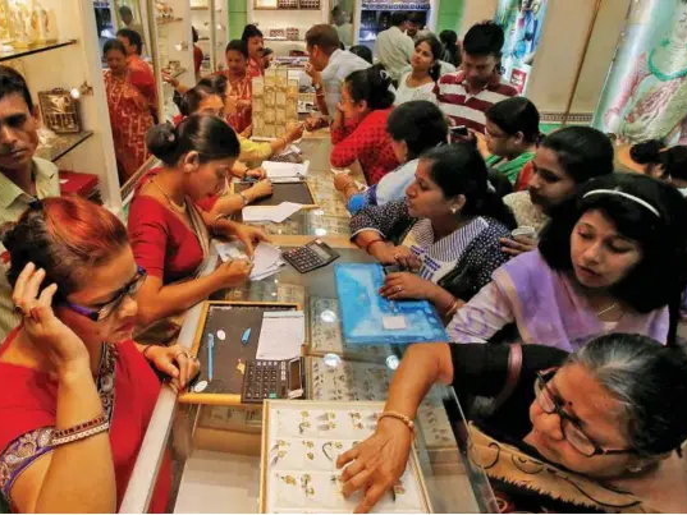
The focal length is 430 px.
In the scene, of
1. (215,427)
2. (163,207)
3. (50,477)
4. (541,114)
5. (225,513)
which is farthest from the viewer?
(541,114)

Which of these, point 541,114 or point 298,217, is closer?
point 298,217

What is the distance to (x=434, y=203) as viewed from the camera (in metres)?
1.65

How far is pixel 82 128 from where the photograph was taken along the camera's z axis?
231cm

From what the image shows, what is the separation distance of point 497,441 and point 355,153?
201 centimetres

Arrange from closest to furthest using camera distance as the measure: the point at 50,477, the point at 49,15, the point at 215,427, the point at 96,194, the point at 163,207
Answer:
the point at 50,477 < the point at 215,427 < the point at 163,207 < the point at 49,15 < the point at 96,194

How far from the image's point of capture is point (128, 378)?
106 centimetres

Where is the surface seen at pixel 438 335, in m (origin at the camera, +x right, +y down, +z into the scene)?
(0.26, 0.22, 1.21)

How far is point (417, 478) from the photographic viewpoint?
2.88ft

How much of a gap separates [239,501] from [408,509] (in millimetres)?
373

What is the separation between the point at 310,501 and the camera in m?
0.80

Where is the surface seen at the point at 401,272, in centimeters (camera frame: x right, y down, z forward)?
(19, 5, 143)

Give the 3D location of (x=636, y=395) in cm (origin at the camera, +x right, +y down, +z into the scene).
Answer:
(50, 23, 75)

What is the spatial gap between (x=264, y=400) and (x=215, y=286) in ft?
1.82

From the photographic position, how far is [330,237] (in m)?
2.01

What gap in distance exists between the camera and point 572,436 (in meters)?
0.83

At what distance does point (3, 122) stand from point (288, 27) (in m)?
6.35

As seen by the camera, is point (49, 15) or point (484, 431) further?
point (49, 15)

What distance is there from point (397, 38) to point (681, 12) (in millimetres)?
2669

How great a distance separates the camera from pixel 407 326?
1.23 m

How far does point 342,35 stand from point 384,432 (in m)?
6.82

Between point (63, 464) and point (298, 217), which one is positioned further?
point (298, 217)

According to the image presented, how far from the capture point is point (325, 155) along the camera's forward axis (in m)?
3.14
